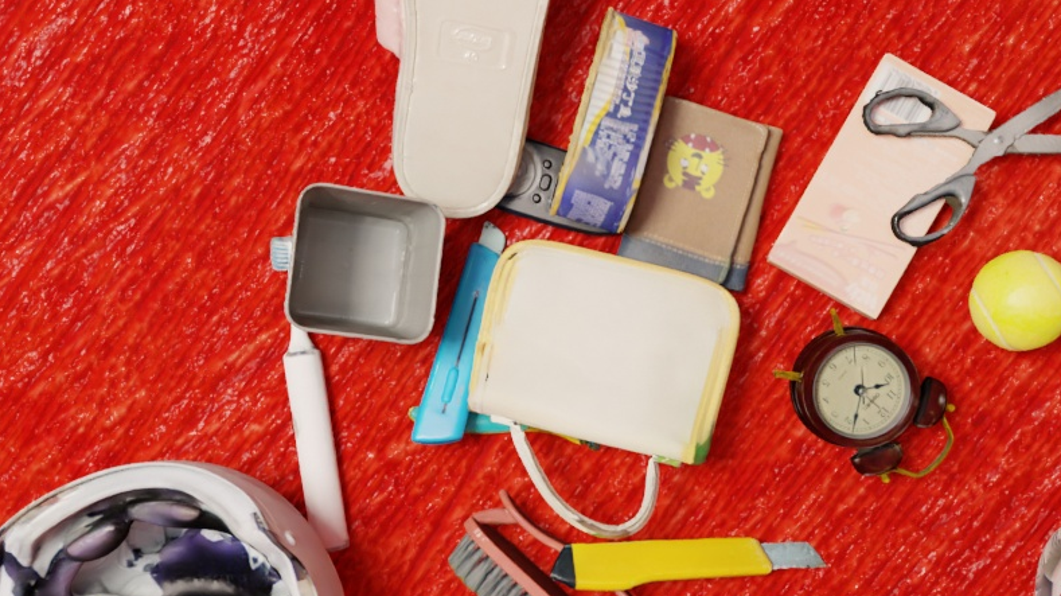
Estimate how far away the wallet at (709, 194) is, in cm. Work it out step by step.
Edge pixels: (726, 113), (679, 270)
Actual span across the line of sight: about 11.0 cm
Span in the image = sqrt((726 - 679)^2 + (270 - 113)^2) = 164 px
Focal length: about 1230 px
Depth = focal length * actual span / span in the image = 1230 * 11.0 / 164 = 82.5 cm
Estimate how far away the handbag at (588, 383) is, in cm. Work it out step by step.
Edge pixels: (642, 261), (575, 528)
Actual span across the line of sight: about 18.1 cm
Span in the image = sqrt((642 - 575)^2 + (528 - 261)^2) = 275 px
Depth = focal length * actual span / span in the image = 1230 * 18.1 / 275 = 81.0 cm
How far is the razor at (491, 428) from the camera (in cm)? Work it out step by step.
Edge pixels: (407, 417), (576, 438)
Actual span across the line of sight: about 11.7 cm
Span in the image = sqrt((576 - 407)^2 + (438 - 417)^2) = 170 px
Depth = focal length * actual span / span in the image = 1230 * 11.7 / 170 = 84.7 cm
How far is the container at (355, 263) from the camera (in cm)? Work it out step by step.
Edge pixels: (289, 253), (439, 271)
Actual span across the line of sight: about 9.8 cm
Span in the image = sqrt((439 - 289)^2 + (271 - 253)^2) = 151 px
Depth = focal length * actual span / span in the image = 1230 * 9.8 / 151 = 79.8 cm
